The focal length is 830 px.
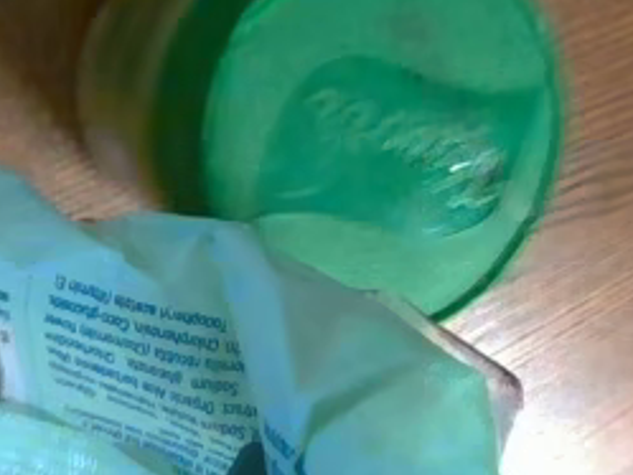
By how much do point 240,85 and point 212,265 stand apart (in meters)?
0.024

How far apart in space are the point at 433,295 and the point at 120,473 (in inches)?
1.98

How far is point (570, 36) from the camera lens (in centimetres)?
25.0

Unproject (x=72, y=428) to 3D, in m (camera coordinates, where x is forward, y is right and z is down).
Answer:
(0.119, -0.034, 0.027)

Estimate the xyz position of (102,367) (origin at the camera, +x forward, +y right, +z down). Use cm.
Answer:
(11.2, -2.8, 1.7)

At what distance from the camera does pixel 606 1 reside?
25.3 cm

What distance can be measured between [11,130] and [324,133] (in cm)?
10.0

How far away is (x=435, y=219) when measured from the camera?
0.389ft

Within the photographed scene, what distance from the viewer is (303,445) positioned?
2.97 inches

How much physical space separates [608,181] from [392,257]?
0.589 feet

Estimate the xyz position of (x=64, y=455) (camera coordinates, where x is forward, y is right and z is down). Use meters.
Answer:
(0.121, -0.036, 0.031)

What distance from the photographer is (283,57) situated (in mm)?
106

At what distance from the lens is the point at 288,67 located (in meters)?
0.106

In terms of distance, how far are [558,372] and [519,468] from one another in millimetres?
36

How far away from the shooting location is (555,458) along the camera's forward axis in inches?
11.59

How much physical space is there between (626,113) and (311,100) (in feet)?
0.633

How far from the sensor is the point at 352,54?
0.108m

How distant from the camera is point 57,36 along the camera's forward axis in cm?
18.2
